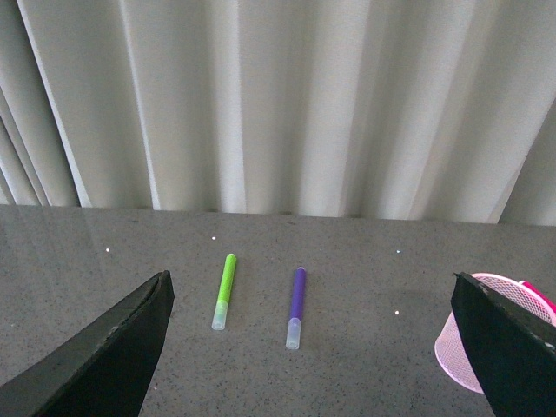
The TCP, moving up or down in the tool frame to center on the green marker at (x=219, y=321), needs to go 26 cm down.
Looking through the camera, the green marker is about 43 cm away.
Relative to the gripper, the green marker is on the left.
